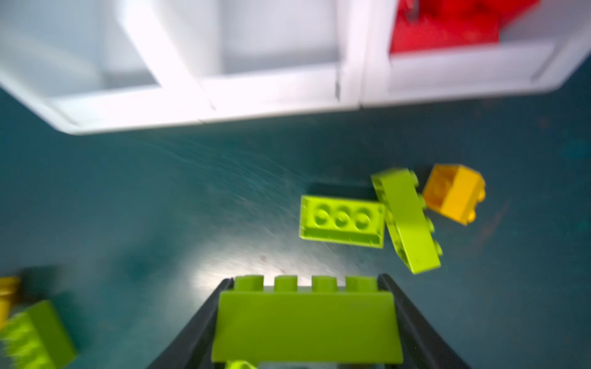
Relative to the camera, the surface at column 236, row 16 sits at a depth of 17.5 centimetres.
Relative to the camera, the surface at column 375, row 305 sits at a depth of 7.5 centimetres.
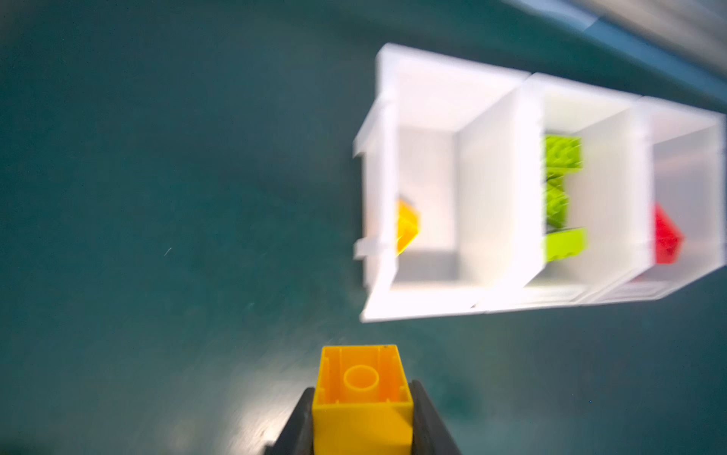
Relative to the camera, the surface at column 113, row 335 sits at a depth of 19.3 centimetres.
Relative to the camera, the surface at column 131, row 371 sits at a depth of 19.5 centimetres.
